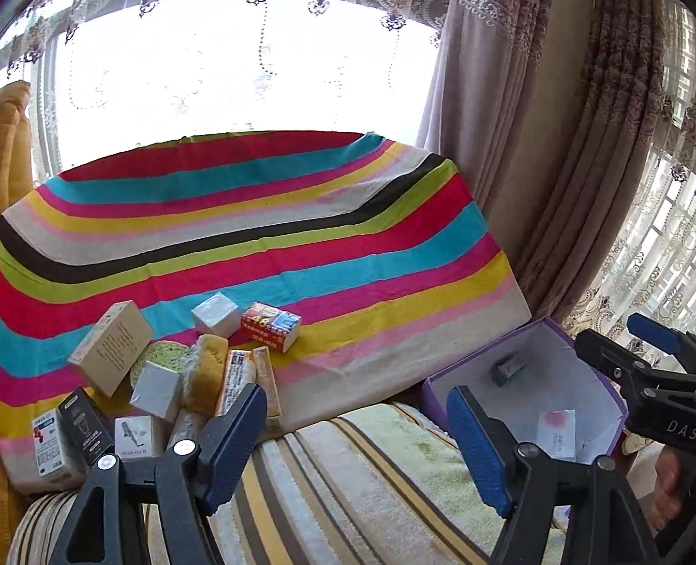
The point at x=300, y=397 is how far from the camera?
[A] 0.274 m
[B] 0.181 m
[C] 0.414 m
[D] 0.120 m
Answer: [A] 0.274 m
In terms of distance to the camera, which is greater: the point at x=521, y=313 or the point at x=513, y=101?
[A] the point at x=513, y=101
[B] the point at x=521, y=313
Answer: [A] the point at x=513, y=101
What's the camera depth reading for the point at x=197, y=224?
[A] 0.510 m
[B] 0.334 m
Answer: [A] 0.510 m
Using depth, how far is the point at x=197, y=224 from the point at x=521, y=313?
[A] 0.598 m
[B] 0.995 m
Answer: [A] 0.598 m
